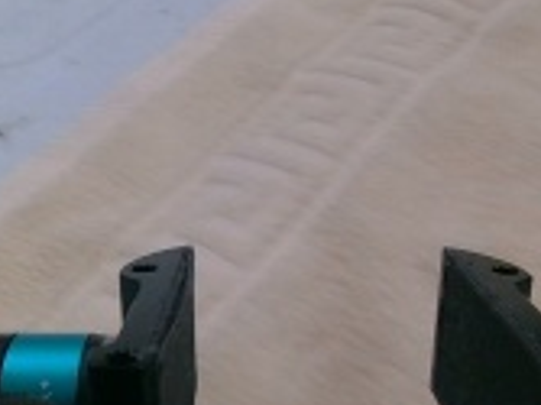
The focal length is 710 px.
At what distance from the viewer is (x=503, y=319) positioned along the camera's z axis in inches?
3.32

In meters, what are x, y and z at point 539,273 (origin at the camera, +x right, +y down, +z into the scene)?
(0.078, 0.021, 0.205)

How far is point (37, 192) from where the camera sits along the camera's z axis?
21.5cm

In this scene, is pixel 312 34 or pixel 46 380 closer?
pixel 46 380

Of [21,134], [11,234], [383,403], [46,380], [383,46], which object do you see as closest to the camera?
[46,380]

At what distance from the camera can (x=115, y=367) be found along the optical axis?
0.073 m

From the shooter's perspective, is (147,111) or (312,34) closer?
(147,111)

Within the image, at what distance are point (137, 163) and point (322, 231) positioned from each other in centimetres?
6.3

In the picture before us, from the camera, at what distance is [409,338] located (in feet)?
0.619

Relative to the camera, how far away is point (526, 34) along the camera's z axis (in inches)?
11.09

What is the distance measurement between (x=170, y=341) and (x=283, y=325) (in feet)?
0.363

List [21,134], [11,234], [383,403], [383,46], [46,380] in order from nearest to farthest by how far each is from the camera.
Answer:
[46,380], [383,403], [11,234], [21,134], [383,46]

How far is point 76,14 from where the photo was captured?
0.907ft

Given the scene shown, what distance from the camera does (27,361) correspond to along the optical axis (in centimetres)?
8.0

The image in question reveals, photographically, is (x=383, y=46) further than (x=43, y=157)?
Yes

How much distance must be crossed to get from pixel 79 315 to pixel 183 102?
0.295 ft

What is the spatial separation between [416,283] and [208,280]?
5.9cm

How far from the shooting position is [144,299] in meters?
0.089

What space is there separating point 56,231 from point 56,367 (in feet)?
0.434

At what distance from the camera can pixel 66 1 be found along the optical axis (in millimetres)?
282

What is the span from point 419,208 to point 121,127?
0.329ft

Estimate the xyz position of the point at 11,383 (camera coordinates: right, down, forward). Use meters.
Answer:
(-0.030, 0.021, 0.078)

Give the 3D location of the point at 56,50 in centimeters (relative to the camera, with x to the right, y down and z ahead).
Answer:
(-7.9, -5.5, 26.2)
